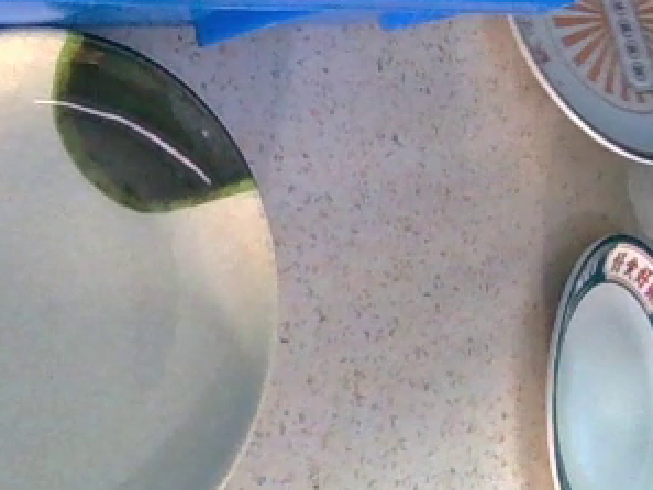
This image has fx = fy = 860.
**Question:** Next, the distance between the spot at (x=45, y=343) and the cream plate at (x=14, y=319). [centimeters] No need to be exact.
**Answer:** 1cm

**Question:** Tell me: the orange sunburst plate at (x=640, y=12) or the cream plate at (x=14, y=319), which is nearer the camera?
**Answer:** the cream plate

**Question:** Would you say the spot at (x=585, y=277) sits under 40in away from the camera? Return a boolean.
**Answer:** true

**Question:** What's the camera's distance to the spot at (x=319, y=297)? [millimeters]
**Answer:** 326mm

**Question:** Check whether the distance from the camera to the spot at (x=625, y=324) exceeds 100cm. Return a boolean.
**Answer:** false

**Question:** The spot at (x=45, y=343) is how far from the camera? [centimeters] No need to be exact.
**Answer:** 24cm

